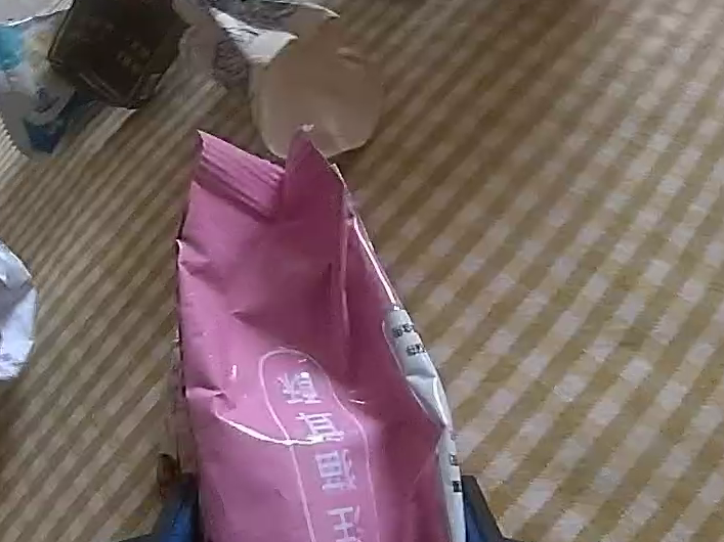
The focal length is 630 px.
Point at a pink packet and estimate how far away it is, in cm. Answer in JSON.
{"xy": [314, 394], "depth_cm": 10.9}
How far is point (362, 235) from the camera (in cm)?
11.6
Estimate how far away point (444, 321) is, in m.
0.153
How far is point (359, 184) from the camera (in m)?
0.181
